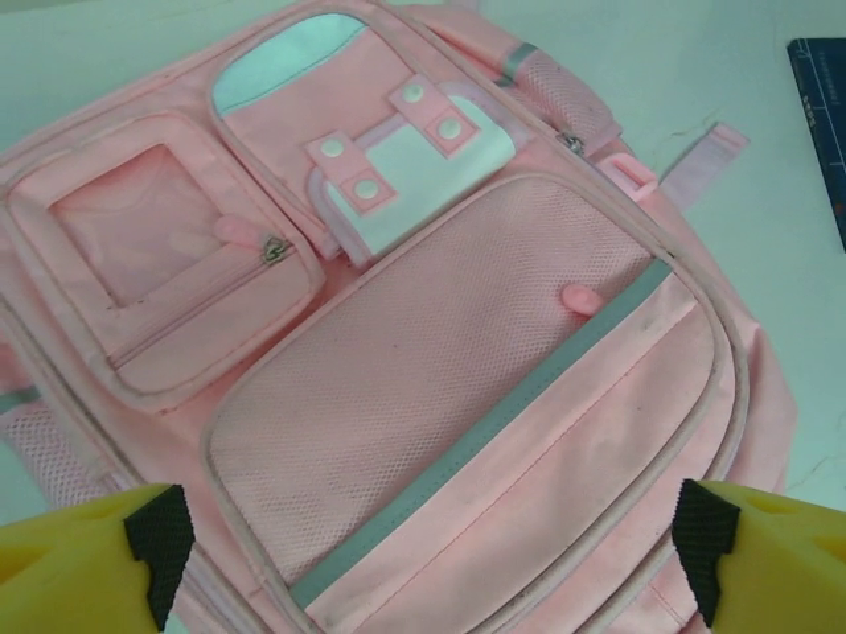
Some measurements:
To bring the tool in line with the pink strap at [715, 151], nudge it right.
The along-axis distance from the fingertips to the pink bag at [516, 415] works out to 4 inches.
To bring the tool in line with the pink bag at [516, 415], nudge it right.
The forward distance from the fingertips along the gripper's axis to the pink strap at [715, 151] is 13 inches.
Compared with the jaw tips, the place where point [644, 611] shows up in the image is lower.
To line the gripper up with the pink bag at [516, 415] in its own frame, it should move 1 inch to the right and 2 inches down.
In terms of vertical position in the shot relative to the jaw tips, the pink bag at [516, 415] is further up.
